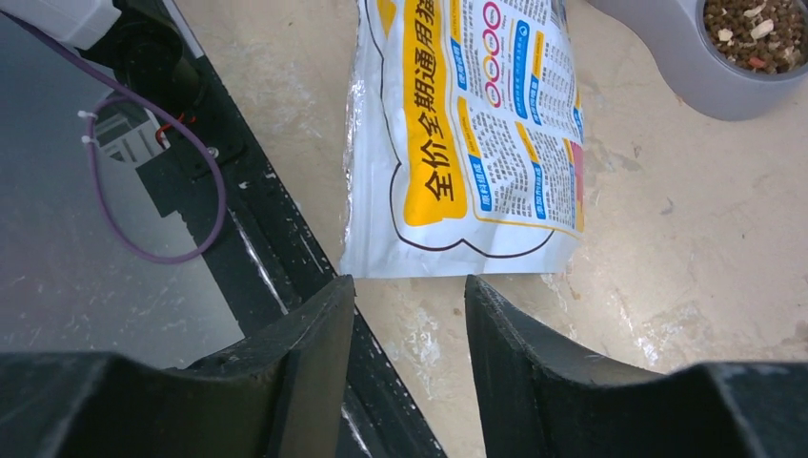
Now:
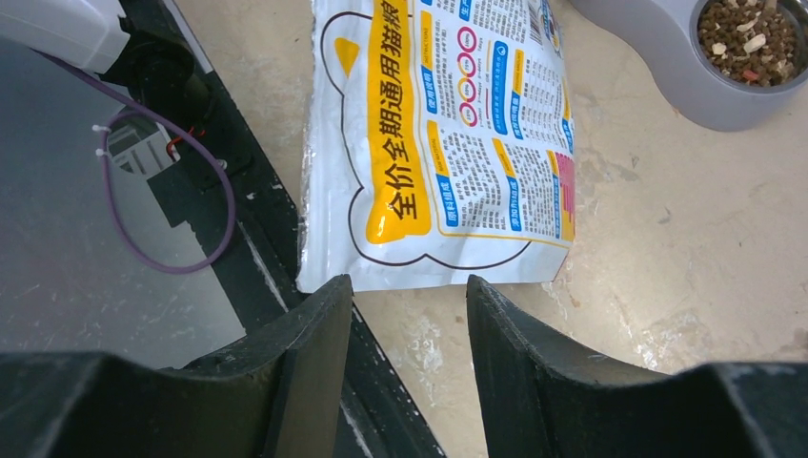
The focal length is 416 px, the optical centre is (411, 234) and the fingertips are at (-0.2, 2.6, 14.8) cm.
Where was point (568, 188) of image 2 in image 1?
[579, 177]
